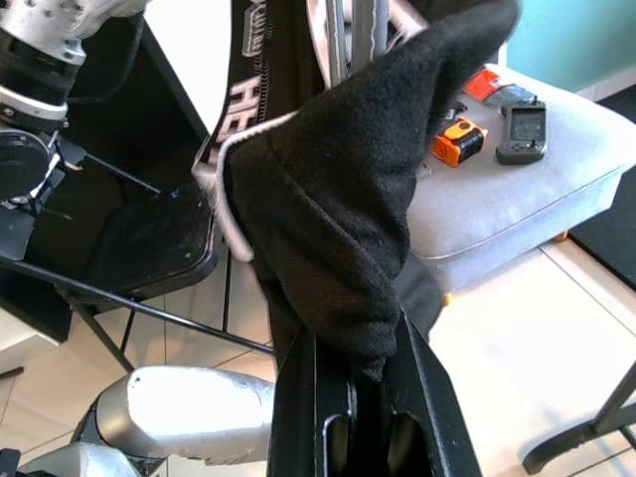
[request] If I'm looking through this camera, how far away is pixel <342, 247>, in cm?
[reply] about 6.3 cm
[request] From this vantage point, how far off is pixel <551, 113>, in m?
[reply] about 0.866 m
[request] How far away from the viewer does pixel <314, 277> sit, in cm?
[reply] about 6.7 cm
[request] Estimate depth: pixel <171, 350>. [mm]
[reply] about 1255 mm
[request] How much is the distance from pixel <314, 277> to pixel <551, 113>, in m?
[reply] about 0.984 m
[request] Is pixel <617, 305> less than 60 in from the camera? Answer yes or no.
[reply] yes
